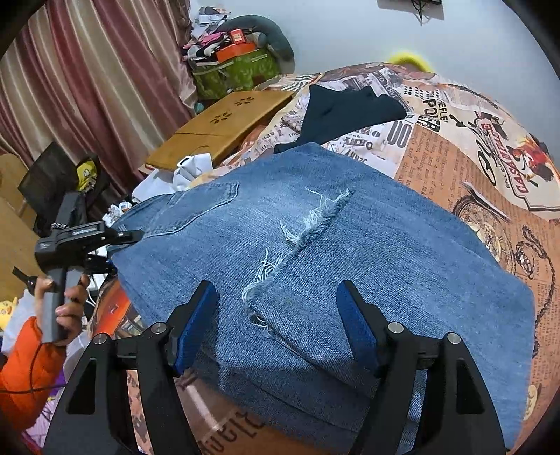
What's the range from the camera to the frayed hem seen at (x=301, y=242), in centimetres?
Approx. 14.7 centimetres.

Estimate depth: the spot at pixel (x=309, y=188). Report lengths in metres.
Approx. 0.202 metres.

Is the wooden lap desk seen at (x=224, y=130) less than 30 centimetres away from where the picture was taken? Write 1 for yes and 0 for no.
0

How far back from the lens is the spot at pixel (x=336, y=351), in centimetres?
Approx. 9.4 centimetres.

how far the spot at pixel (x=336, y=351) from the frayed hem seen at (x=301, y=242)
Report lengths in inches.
Approx. 3.0 inches.

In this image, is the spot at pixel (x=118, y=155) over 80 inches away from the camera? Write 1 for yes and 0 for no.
0

